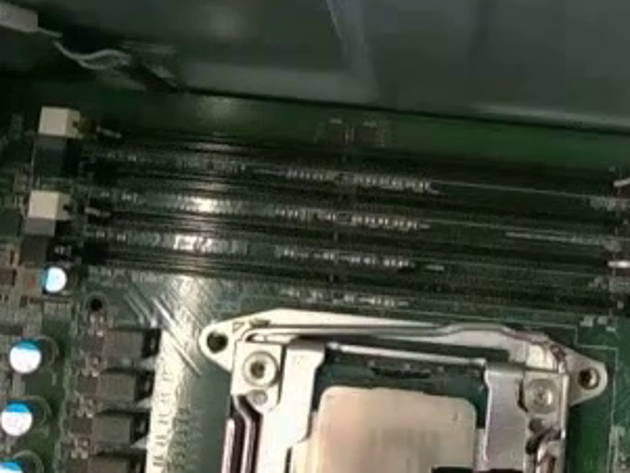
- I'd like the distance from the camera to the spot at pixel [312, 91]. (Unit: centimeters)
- Approximately 21.2 centimeters
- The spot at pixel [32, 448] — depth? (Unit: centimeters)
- Approximately 22.0 centimeters
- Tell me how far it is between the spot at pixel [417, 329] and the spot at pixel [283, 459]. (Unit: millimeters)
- Approximately 45 millimeters
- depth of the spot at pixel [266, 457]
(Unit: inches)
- Approximately 8.2 inches
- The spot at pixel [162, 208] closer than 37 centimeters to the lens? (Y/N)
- Y
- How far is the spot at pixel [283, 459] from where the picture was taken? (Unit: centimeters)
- Approximately 20.7 centimeters
